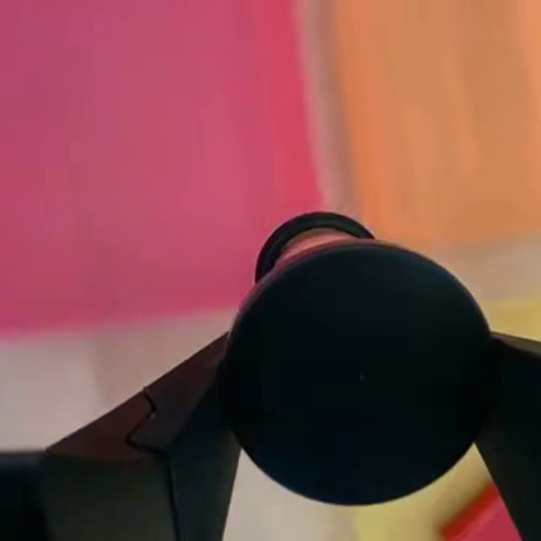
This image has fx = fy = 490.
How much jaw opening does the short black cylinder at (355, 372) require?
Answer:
0.047m
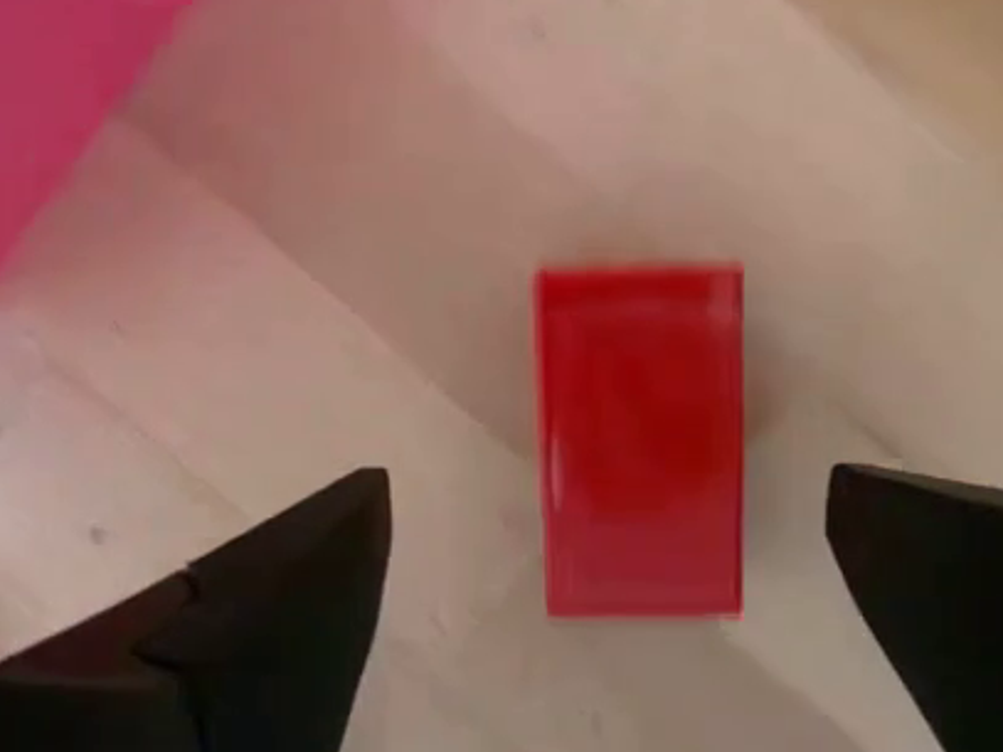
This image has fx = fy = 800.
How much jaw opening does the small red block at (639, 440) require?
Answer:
0.034m
